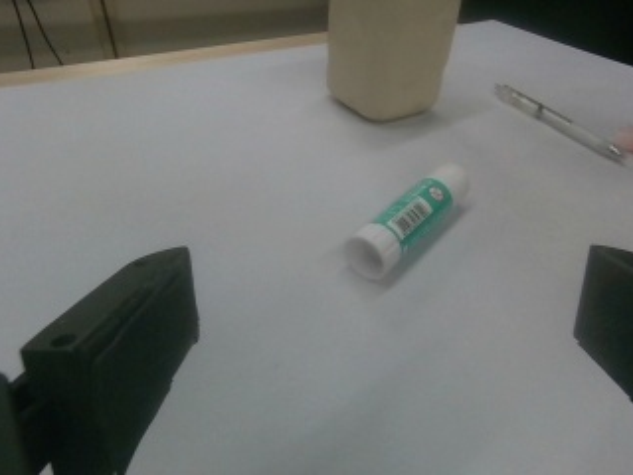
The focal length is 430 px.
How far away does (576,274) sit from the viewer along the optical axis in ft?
0.74

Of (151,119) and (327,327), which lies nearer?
(327,327)

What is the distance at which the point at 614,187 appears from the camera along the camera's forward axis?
0.29 m

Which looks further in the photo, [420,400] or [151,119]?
[151,119]

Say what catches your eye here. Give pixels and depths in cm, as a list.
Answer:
- glue stick (408,220): 21.6 cm
- pen (556,121): 35.9 cm

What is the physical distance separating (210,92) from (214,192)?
0.511 feet

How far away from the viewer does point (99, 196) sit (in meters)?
0.26

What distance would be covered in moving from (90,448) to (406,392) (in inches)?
5.11

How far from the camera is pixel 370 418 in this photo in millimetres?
161

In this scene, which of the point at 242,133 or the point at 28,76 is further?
the point at 28,76

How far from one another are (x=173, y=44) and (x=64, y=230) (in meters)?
1.46

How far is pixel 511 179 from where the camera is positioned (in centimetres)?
29.6

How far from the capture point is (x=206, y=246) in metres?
0.23

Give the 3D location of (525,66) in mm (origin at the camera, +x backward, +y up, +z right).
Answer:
(-487, 202, 246)

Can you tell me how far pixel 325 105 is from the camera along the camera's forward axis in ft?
1.22

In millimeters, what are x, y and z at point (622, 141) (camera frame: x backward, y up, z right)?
(-341, 81, 257)

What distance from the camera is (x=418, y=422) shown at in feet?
0.53

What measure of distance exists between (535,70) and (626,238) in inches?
12.03
